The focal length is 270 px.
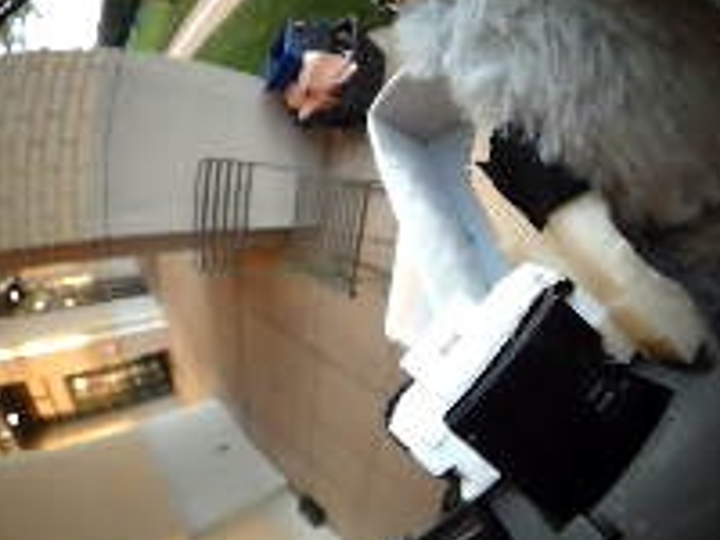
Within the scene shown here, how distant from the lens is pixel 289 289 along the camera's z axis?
2.014 m

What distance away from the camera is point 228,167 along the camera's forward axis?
110.1 cm

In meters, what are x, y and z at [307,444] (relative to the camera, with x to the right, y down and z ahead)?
(-0.447, 1.573, 2.169)

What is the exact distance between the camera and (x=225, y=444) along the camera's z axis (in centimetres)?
298.9

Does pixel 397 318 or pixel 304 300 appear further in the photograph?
pixel 304 300

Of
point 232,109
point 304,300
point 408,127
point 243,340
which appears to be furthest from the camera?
point 243,340

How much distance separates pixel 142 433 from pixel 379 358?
3.829 metres

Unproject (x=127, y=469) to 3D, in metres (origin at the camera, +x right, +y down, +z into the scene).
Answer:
(-2.823, 2.508, 2.132)

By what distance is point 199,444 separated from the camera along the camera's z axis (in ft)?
9.487

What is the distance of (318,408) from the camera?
1.980 metres

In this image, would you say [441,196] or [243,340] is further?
[243,340]

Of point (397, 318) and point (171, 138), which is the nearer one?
point (397, 318)

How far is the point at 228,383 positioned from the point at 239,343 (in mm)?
924

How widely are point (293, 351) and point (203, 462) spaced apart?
92.29 inches

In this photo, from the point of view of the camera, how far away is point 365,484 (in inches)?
69.22

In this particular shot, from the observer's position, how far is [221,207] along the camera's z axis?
1.127 metres

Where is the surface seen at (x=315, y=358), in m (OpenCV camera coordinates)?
(-0.321, 0.642, 1.915)

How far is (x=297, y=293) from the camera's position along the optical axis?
1964mm

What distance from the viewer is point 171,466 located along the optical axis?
243.6 centimetres

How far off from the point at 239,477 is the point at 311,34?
412.5 cm

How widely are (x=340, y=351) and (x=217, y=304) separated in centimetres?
202.7

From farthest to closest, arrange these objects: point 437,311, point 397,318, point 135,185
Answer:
point 135,185, point 397,318, point 437,311

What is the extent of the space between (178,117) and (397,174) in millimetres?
1172
